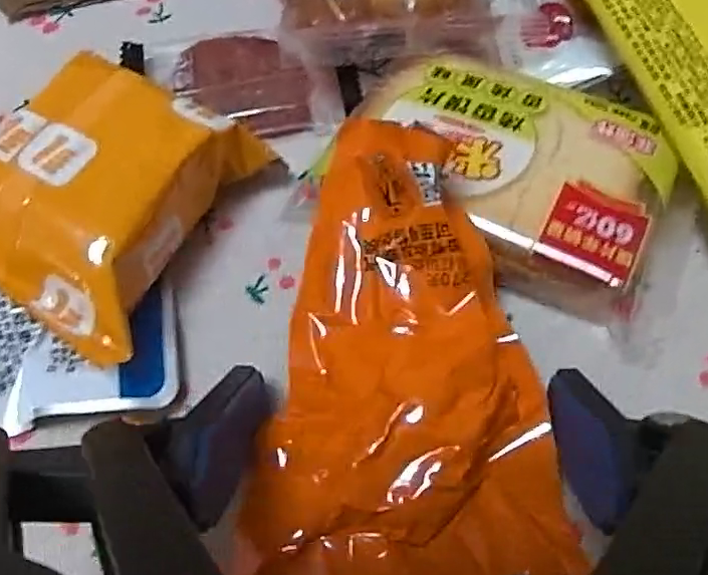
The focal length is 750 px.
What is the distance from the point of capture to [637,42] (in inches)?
7.20

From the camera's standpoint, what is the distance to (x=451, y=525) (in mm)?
134

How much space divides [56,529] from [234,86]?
0.446 ft

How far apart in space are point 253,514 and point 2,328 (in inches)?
3.29

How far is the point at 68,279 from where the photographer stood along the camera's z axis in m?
0.155

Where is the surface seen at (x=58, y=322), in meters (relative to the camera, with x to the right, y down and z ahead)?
(-0.064, 0.009, 0.153)

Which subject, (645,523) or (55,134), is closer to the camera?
(645,523)

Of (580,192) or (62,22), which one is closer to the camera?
(580,192)

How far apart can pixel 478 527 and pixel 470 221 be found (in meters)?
0.071

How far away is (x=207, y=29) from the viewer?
0.244m

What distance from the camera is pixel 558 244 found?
166 mm

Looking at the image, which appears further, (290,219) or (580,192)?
(290,219)

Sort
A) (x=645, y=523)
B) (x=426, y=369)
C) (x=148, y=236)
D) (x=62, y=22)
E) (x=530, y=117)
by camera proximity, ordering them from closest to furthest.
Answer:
(x=645, y=523) < (x=426, y=369) < (x=148, y=236) < (x=530, y=117) < (x=62, y=22)

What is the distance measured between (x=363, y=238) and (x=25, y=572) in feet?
0.337

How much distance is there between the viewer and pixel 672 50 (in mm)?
181

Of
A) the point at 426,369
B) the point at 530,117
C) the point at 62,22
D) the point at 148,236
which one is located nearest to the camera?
the point at 426,369

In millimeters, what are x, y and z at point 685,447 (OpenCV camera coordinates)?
(42, 21, 88)

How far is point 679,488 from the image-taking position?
0.079 meters

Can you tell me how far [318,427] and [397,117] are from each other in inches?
3.44

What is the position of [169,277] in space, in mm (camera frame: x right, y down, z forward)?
(-47, -2, 186)

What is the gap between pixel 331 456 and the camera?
0.137 metres

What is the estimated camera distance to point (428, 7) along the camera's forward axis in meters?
0.203

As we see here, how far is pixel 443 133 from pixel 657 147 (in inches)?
2.24
